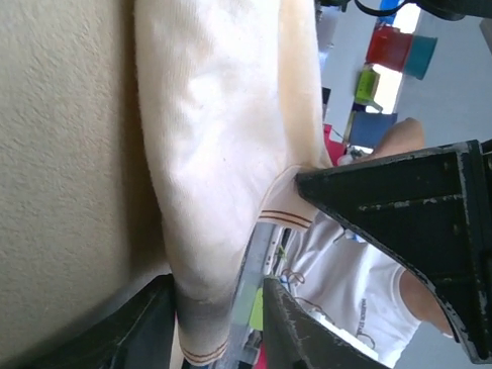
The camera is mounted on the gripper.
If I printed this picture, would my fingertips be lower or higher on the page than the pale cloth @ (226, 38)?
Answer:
Lower.
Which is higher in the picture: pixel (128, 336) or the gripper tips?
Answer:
The gripper tips.
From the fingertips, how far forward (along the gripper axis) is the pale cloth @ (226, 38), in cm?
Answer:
2.7
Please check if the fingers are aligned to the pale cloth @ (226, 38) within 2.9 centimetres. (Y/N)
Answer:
N.
